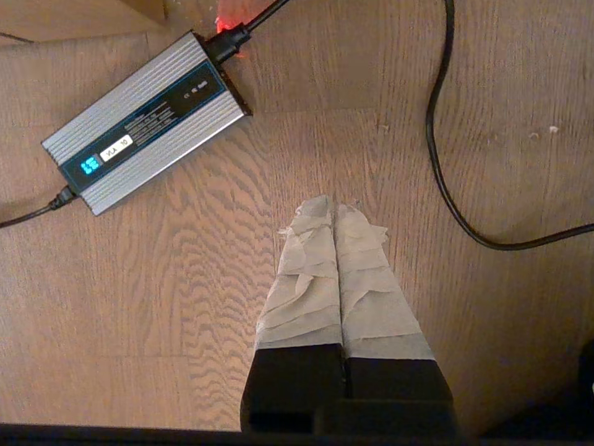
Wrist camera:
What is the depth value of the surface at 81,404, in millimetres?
It's roughly 590 millimetres from the lens.
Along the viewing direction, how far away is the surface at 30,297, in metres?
The depth is 0.545 metres.
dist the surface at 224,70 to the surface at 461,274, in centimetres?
Looks like 37.9 centimetres.
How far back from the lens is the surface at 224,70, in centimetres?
About 46.1 centimetres.
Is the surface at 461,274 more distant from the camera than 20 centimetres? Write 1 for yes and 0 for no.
1
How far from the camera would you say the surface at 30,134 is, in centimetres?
Approximately 48.9 centimetres.
